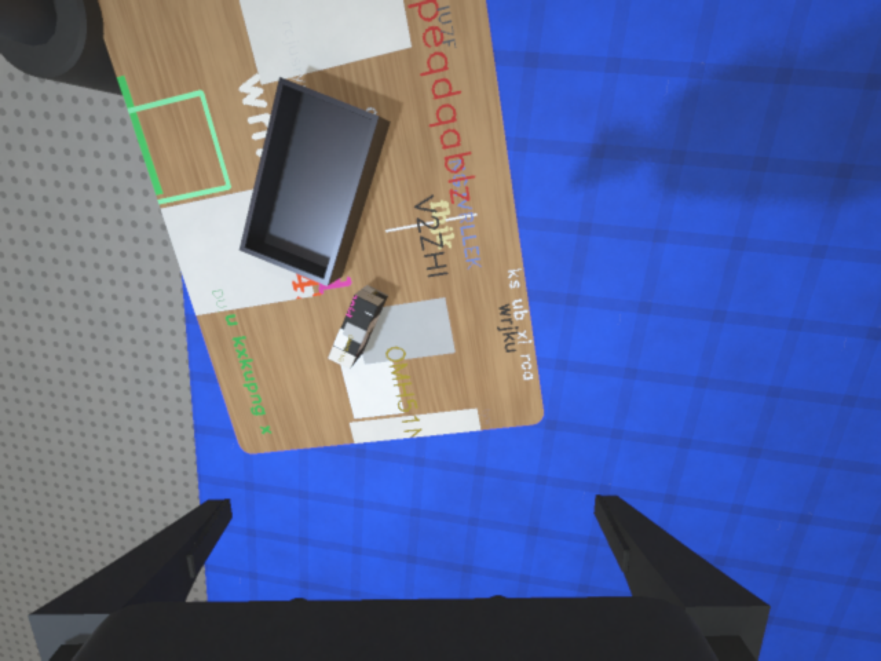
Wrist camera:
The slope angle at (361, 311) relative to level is 0 degrees.
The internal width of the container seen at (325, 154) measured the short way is 2.7 in.
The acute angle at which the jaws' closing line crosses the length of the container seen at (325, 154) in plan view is 69 degrees.
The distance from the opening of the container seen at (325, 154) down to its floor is 1.3 in.
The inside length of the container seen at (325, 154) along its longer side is 4.9 in.
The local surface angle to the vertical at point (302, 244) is 90 degrees.
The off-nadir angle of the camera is 19 degrees.
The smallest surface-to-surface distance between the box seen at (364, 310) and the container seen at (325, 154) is 0.9 in.
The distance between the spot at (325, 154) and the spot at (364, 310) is 5.1 in.
